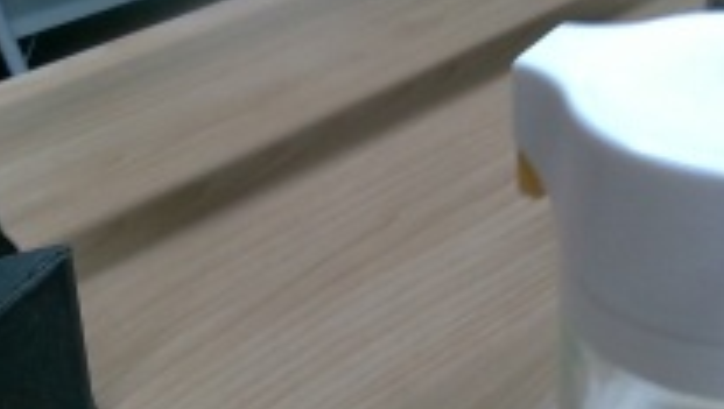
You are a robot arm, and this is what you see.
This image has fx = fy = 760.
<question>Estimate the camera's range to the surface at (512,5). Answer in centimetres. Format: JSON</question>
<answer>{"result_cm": 51.5}</answer>
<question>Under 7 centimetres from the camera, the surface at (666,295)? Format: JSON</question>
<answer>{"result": false}</answer>
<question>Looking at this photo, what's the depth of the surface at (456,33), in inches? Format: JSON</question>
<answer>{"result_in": 19.2}</answer>
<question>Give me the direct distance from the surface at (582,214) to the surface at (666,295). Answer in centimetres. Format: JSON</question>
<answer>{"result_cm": 2.0}</answer>
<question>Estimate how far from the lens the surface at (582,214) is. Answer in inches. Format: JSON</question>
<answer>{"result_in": 5.2}</answer>
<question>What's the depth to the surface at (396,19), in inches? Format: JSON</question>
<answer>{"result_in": 20.6}</answer>
